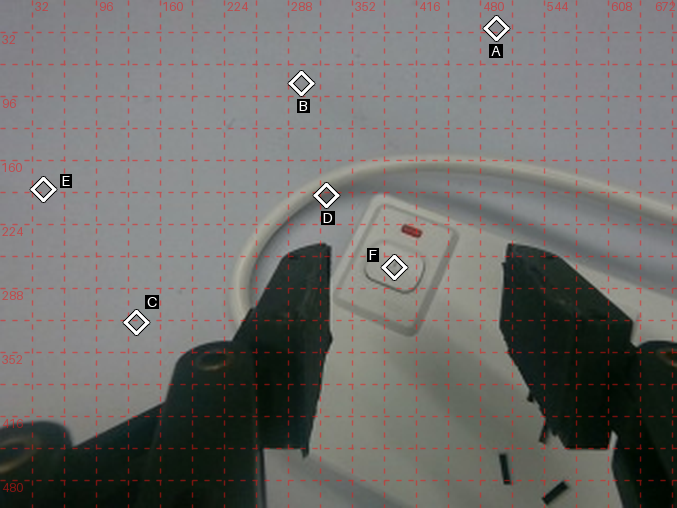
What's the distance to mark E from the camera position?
Roughly 22.0 centimeters.

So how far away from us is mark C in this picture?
Roughly 18.5 centimeters.

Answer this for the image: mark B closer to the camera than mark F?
Nope.

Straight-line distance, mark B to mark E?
Roughly 12.7 centimeters.

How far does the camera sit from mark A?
Roughly 21.0 centimeters.

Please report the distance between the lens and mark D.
Roughly 19.0 centimeters.

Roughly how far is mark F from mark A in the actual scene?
Roughly 14.0 centimeters.

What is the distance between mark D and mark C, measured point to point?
Roughly 8.9 centimeters.

